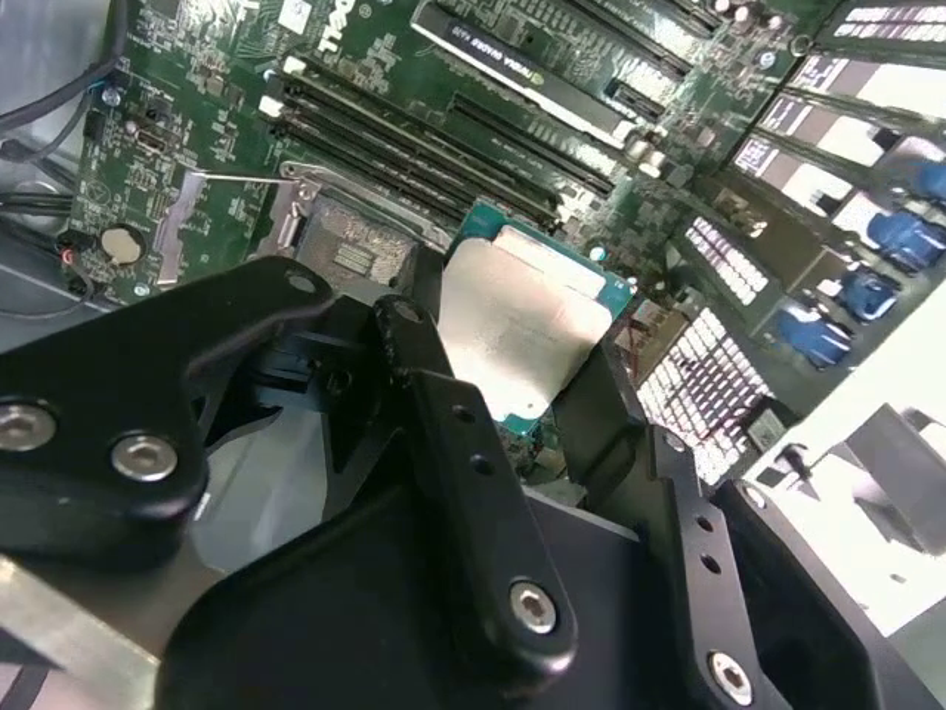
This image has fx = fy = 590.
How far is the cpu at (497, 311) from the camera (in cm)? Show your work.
Actual span ≈ 4.2 cm
Edges: (442, 277), (581, 364)
Span in pixels = √((581 − 442)² + (364 − 277)²) = 164 px
Distance from the camera = focal length × actual span ÷ span in pixels = 590 × 4.2 ÷ 164 = 15.1 cm
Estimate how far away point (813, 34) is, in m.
0.265
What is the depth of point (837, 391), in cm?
17.9
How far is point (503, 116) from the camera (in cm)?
28.3
